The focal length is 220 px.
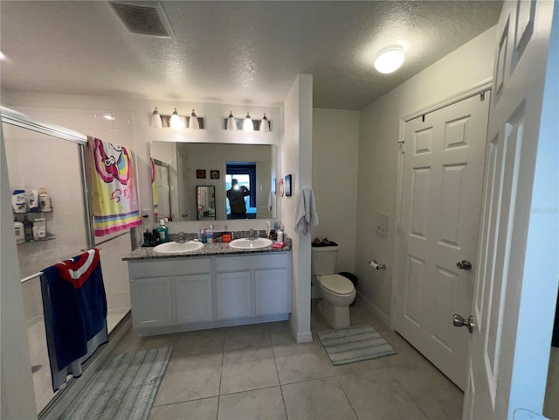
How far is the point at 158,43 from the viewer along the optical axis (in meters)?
1.45

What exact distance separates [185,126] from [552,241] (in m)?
2.72

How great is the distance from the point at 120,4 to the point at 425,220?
2441 mm

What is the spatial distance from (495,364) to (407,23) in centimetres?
170

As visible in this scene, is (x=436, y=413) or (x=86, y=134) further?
(x=86, y=134)

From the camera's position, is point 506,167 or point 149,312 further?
point 149,312

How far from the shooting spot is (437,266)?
1.71 metres

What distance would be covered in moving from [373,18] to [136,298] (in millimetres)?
2794

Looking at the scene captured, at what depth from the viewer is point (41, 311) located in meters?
2.06

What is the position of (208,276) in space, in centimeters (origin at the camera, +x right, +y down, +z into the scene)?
(-70, 65, 212)

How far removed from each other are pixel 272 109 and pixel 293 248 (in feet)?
5.40

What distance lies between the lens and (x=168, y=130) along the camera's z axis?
7.82 ft

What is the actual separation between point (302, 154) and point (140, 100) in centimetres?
188

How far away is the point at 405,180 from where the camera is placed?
6.54ft

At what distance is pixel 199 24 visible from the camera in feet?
4.21

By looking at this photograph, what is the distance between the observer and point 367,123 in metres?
2.55

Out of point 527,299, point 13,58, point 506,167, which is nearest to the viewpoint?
point 527,299

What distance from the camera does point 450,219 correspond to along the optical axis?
1593 millimetres

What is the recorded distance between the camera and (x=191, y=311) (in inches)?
83.0

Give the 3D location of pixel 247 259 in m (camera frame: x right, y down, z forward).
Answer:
(-0.32, 0.49, 2.16)

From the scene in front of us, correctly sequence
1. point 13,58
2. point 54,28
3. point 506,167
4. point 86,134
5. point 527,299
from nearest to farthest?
point 527,299, point 506,167, point 54,28, point 13,58, point 86,134

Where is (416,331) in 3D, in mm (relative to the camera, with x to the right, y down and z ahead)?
(1215, 1075, 1917)
